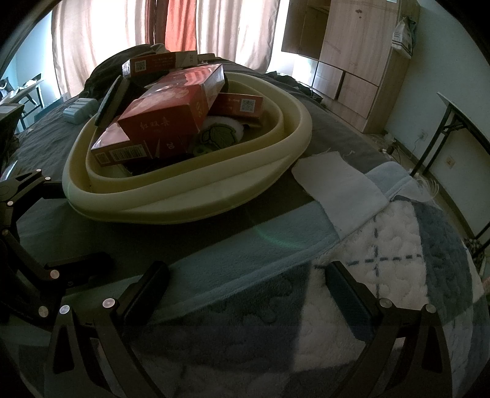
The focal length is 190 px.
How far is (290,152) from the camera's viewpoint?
151mm

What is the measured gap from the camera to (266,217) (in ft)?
0.563

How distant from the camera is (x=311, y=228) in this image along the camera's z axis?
6.36 inches

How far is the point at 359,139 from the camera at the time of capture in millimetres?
254

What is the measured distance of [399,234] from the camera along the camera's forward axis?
0.512ft

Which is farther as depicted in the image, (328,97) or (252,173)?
(328,97)

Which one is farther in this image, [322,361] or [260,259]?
[260,259]

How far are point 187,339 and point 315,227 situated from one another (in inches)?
5.31

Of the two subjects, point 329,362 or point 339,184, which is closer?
point 329,362

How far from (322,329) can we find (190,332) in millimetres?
91

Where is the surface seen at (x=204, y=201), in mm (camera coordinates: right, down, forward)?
(-26, -6, 121)

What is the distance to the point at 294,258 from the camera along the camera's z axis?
5.70 inches

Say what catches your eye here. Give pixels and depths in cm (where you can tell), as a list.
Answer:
- white cloth (331, 180): 19.7 cm
- wooden wardrobe (352, 61): 109.2 cm
- checked fleece blanket (383, 251): 14.6 cm
- cream basin (184, 202): 12.0 cm
- pale blue block (79, 109)
- green leaf (218, 138)

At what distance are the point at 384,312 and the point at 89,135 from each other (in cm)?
30.9

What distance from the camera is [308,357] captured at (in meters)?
0.097

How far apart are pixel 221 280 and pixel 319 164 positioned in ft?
0.562

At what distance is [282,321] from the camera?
0.381 ft

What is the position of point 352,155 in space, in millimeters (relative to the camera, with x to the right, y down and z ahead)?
(146, -75, 227)
